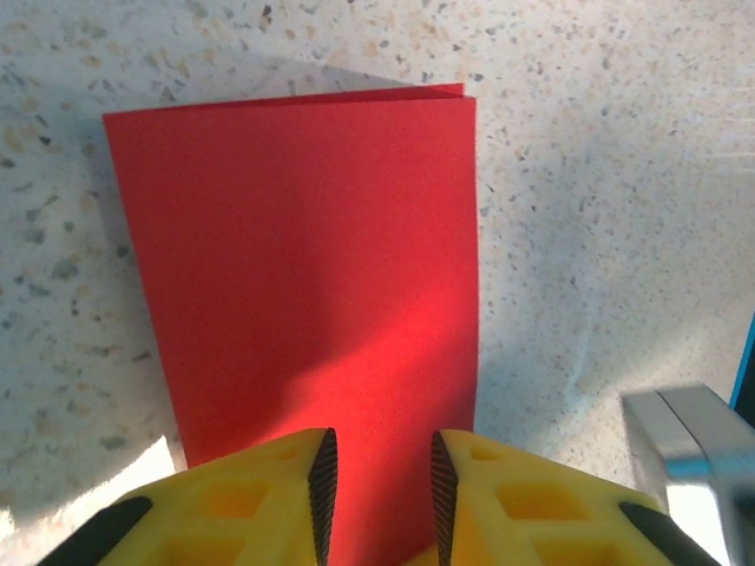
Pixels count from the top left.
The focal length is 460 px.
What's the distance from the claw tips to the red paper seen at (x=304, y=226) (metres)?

about 0.049 m

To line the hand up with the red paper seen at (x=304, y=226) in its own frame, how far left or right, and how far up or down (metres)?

0.017 m to the left, 0.038 m up

